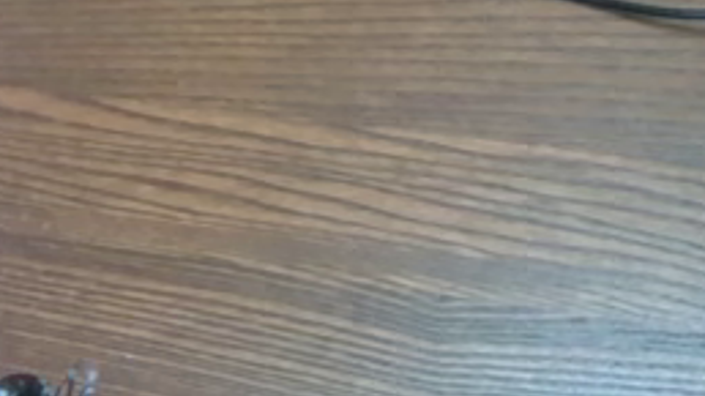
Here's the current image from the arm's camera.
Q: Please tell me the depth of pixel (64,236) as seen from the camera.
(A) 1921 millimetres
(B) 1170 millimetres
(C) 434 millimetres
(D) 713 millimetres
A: (C)
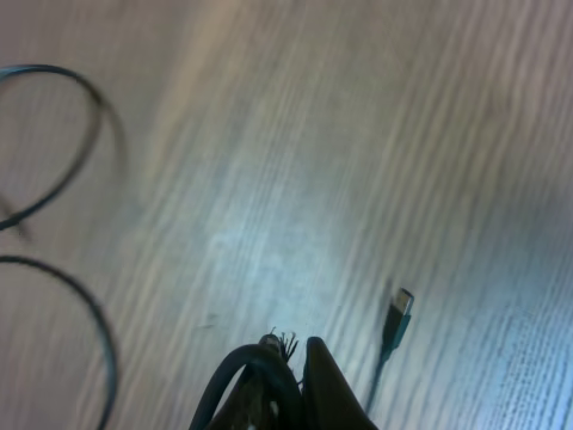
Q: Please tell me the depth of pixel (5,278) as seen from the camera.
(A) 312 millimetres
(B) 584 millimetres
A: (A)
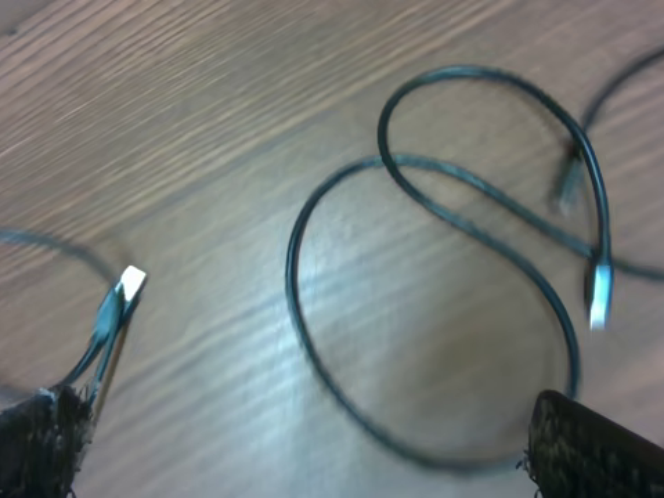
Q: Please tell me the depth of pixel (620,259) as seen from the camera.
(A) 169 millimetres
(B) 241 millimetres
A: (B)
